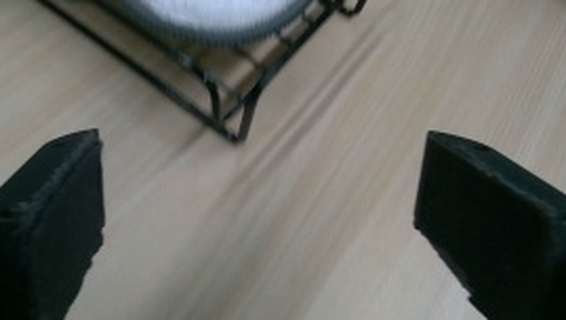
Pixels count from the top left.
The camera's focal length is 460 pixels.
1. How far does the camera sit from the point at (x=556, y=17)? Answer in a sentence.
Seen from the camera, the point at (x=556, y=17) lies at a depth of 11.5 in.
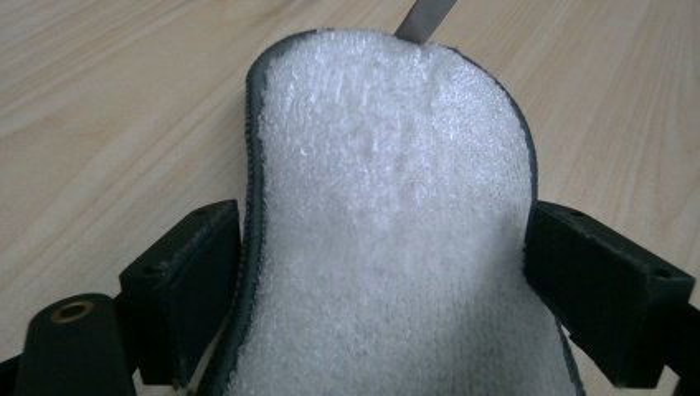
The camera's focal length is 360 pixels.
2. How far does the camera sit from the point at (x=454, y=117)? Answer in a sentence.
Seen from the camera, the point at (x=454, y=117) lies at a depth of 4.0 in.
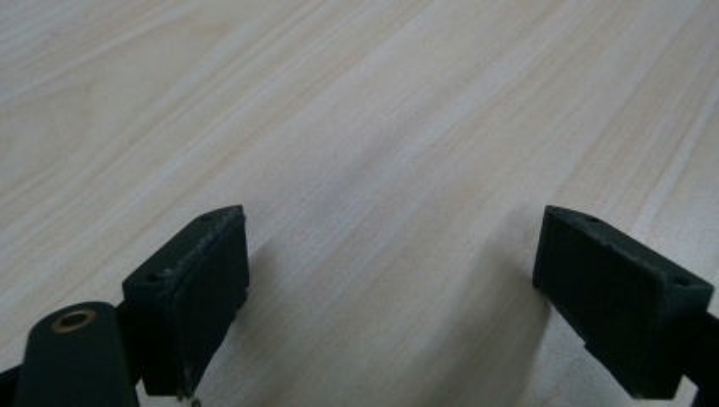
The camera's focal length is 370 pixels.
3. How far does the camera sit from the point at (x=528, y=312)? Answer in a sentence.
Seen from the camera, the point at (x=528, y=312) lies at a depth of 4.0 in.
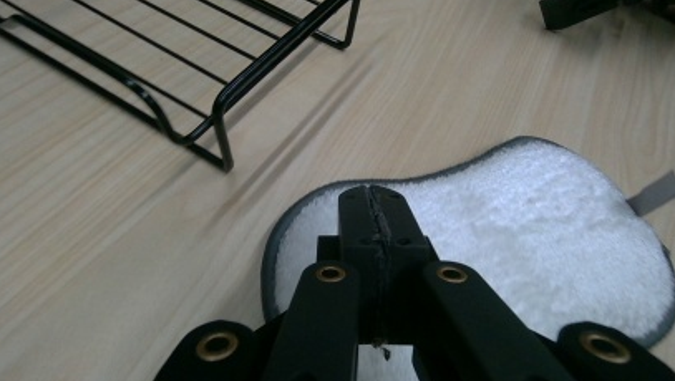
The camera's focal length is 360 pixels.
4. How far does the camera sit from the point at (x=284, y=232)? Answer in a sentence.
Seen from the camera, the point at (x=284, y=232) lies at a depth of 5.5 in.
